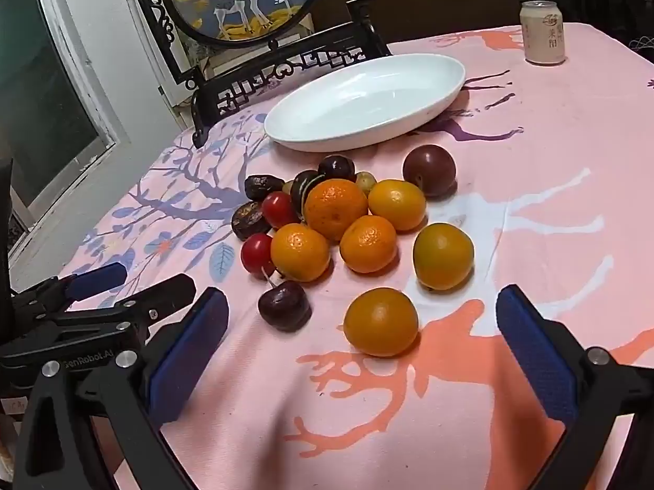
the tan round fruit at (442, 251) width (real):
0.034m
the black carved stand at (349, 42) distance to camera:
0.552m
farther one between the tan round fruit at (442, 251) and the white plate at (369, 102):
the white plate
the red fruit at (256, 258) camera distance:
0.218m
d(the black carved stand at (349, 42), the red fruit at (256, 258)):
0.472m
